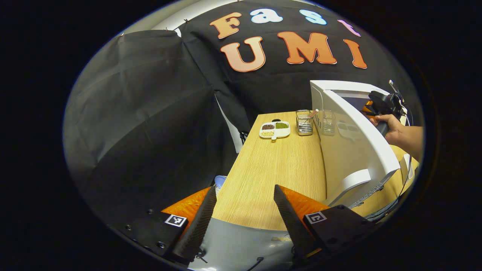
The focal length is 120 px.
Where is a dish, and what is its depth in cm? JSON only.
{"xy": [274, 130], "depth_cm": 63.3}
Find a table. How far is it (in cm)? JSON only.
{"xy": [274, 172], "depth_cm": 40.4}
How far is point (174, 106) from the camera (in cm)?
58.9
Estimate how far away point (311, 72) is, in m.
0.596
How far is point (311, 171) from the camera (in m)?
0.354
